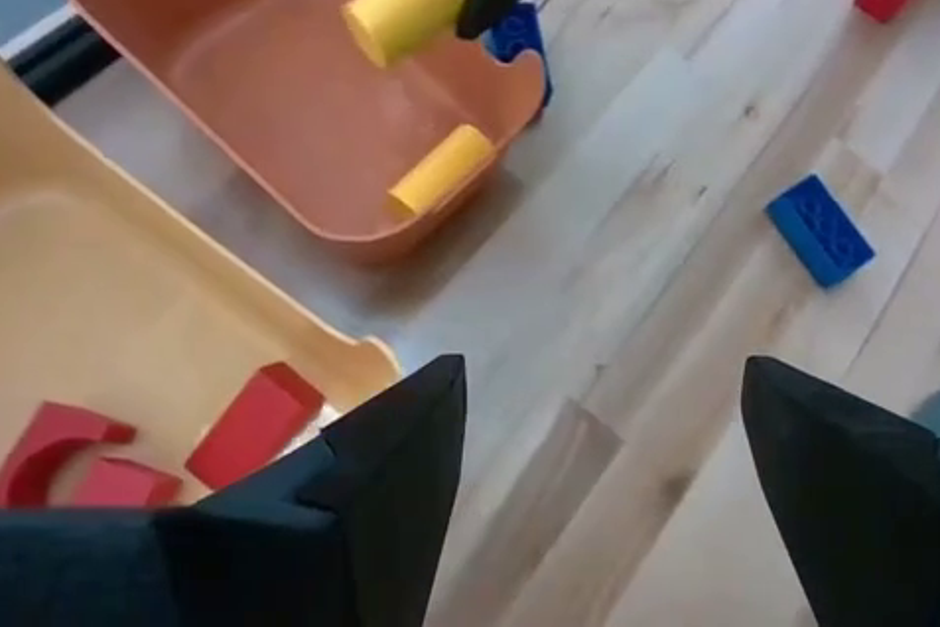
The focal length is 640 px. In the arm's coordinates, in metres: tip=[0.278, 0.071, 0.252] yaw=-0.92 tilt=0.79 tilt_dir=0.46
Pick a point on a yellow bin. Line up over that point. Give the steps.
Yellow bin: pixel (32, 312)
Going straight down, the gripper lands at: (481, 507)
Gap right in the picture ≈ -0.225 m
Gap up in the picture ≈ 0.083 m
Picture right, in the arm's axes = (cos(yaw), sin(yaw)) = (cos(-0.92), sin(-0.92)) = (0.606, -0.796)
Picture up, in the arm's axes = (-sin(yaw), cos(yaw)) = (0.796, 0.606)
Move = gap right · picture right + gap up · picture up = -0.225 · (0.606, -0.796) + 0.083 · (0.796, 0.606) = (-0.070, 0.229) m
New position = tip + move = (0.278, 0.071) + (-0.070, 0.229) = (0.208, 0.300) m
Length of the move = √((-0.070)² + 0.229²) = 0.239 m
Lined up to begin with (within 0.02 m)? 0.239 ≥ 0.02, so no
